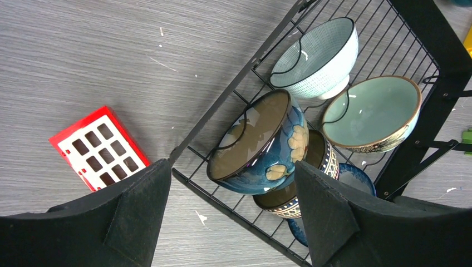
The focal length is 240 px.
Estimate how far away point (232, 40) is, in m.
0.32
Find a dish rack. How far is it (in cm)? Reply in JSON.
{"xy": [405, 33], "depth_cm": 41.4}
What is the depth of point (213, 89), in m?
0.32
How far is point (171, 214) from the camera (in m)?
0.31
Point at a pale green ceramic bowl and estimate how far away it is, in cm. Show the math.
Position in the image: (375, 125)
Edge pixels: (351, 151), (404, 77)
Size in the image = √((404 - 351)² + (151 - 77)²) = 91 px
Actual size ≈ 11.3 cm
Distance from the camera = focal length × actual size / size in the image = 240 × 11.3 / 91 = 29.8 cm
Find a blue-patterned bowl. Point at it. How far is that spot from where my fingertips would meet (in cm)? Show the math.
Where the fingertips would meet: at (231, 164), depth ≈ 14.9 cm
Blue-patterned bowl: at (250, 167), depth ≈ 20.6 cm
Ahead = object depth - fingertip depth = 20.6 - 14.9 = 5.7 cm
Right of the fingertips ≈ 1.5 cm
Down from the fingertips ≈ 1.0 cm
Total distance = √(ahead² + right² + down²) = √(5.7² + 1.5² + 1.0²) = 6.0 cm
